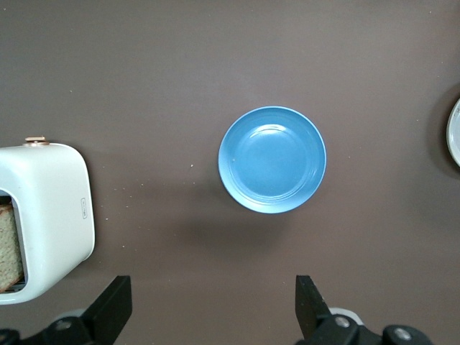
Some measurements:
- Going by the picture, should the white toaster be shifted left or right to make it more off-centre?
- left
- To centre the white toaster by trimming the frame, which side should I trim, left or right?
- right
